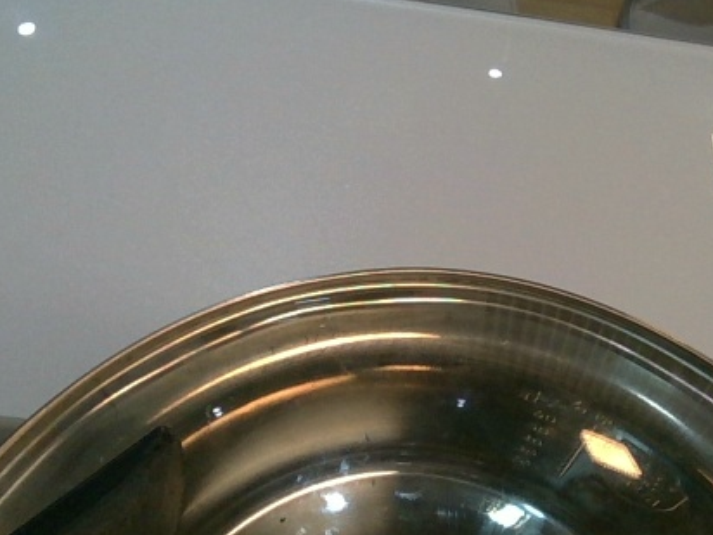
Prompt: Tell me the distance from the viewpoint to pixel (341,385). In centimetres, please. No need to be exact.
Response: Approximately 20 cm.

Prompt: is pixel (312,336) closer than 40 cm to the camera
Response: yes

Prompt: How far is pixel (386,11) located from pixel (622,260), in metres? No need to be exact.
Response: Best guess: 0.27 m.

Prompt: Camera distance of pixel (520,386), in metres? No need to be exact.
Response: 0.20 m or so.

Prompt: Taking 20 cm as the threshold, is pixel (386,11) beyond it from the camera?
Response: yes

